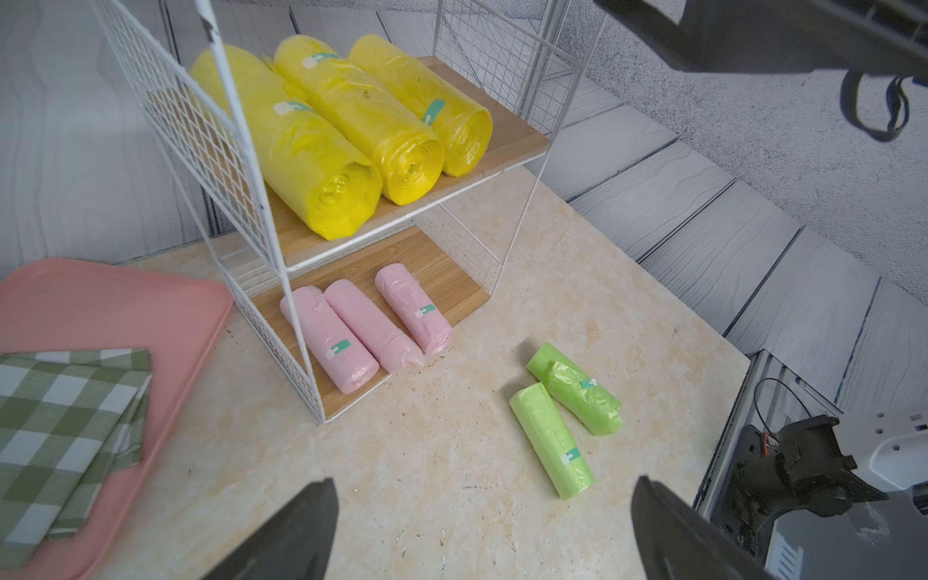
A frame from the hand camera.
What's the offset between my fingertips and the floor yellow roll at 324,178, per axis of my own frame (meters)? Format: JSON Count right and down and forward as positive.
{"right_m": -0.081, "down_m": -0.067, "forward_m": 0.123}
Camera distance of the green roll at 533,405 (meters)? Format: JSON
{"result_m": 0.410}
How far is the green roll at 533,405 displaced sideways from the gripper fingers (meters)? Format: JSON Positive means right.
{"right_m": 0.073}
